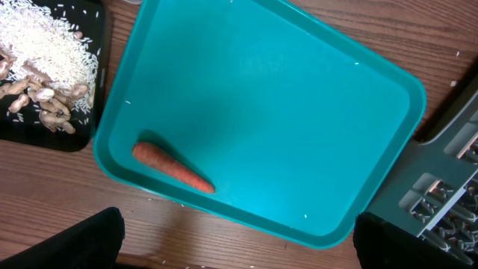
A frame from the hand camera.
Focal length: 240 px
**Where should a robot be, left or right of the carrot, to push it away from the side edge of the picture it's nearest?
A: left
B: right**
A

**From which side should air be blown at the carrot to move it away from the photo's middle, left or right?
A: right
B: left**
A

